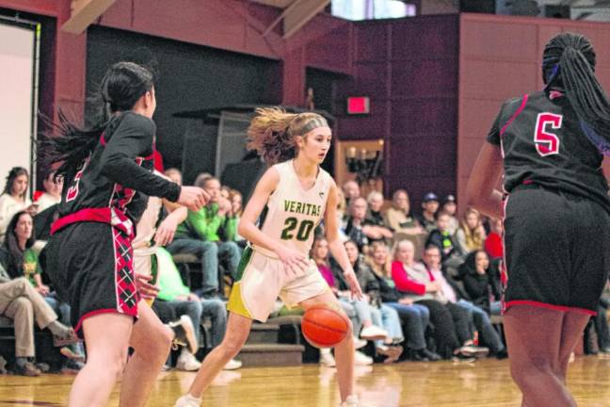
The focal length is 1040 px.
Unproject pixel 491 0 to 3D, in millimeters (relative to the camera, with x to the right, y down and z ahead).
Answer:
(3041, -3301, 16938)

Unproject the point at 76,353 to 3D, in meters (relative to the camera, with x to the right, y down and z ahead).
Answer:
(-1.82, 1.20, 8.31)

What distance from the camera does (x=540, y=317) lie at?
10.2 ft

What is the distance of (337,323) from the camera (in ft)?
17.6

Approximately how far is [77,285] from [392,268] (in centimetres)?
777

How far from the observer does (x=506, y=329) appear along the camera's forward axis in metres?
3.18

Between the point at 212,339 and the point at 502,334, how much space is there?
4530 millimetres

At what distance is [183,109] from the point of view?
1450 cm

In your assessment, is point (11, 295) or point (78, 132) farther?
point (11, 295)

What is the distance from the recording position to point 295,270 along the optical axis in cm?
472

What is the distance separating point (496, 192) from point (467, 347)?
7.78m

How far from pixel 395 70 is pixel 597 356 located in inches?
245

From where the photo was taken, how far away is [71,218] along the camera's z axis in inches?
140

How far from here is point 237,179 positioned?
1272cm

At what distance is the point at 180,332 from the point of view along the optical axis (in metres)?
8.50

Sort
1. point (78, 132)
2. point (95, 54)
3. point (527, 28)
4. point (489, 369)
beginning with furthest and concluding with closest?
point (527, 28) → point (95, 54) → point (489, 369) → point (78, 132)

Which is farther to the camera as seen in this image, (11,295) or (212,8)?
(212,8)

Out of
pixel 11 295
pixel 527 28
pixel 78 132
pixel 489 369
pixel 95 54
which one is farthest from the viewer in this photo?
pixel 527 28

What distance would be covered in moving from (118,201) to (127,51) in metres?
10.1

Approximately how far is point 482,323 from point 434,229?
1.55 metres

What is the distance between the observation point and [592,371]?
9781 mm

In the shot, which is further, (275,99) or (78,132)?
(275,99)

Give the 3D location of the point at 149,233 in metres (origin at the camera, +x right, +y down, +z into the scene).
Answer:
(-0.89, 0.17, 5.94)
